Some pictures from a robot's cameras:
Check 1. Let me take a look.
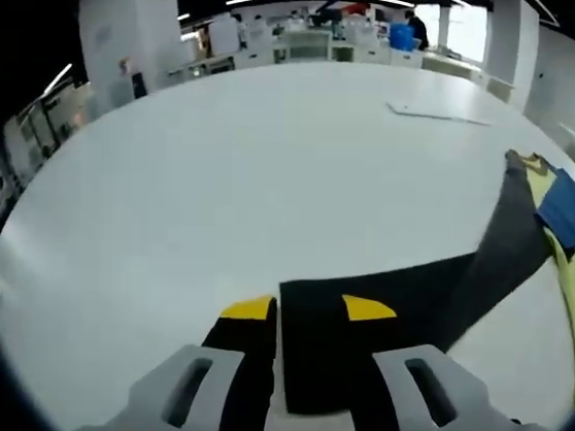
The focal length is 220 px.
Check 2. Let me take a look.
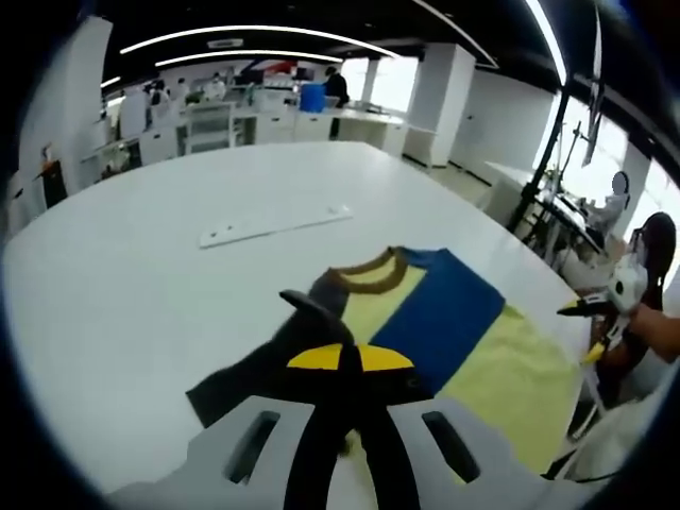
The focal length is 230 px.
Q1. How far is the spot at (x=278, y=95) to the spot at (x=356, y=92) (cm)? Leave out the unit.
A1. 450.1

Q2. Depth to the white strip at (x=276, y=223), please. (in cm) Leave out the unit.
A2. 38.1

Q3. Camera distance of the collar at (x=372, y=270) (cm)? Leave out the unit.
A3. 32.5

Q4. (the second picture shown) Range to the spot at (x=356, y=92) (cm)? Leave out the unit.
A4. 504.5

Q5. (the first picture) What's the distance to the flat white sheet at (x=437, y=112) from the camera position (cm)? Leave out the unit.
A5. 31.8

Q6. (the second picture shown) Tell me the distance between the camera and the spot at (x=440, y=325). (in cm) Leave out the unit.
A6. 26.2

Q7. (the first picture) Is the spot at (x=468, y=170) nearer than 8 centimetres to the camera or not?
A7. No

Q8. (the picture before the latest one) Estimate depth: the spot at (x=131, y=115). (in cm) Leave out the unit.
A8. 59.3

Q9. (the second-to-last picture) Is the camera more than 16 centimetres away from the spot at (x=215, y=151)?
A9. Yes

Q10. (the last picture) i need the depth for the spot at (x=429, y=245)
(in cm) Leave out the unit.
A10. 40.8

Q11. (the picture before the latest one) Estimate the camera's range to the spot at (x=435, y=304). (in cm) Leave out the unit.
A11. 12.1

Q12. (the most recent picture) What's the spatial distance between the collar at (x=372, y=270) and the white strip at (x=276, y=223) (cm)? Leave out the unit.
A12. 18.6

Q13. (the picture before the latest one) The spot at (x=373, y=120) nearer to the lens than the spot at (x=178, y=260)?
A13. No

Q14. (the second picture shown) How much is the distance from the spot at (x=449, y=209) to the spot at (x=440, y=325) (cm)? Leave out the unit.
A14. 39.8

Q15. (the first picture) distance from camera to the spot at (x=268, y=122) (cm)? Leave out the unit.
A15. 32.2

